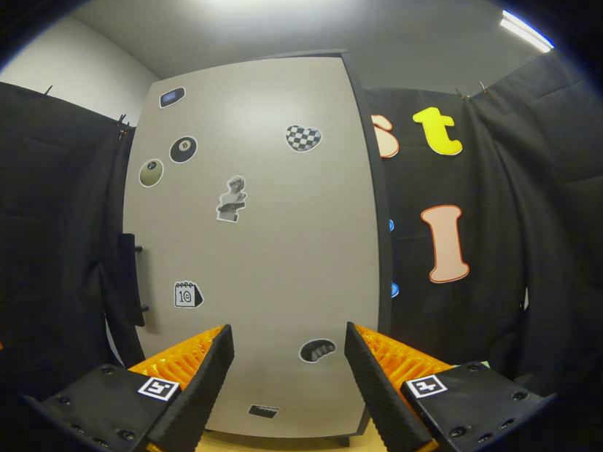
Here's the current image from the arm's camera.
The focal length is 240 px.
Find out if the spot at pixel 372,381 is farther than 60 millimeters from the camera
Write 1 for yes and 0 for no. 1
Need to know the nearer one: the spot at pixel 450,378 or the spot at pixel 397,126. spot at pixel 450,378
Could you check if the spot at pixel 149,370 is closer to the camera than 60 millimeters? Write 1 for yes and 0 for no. 0
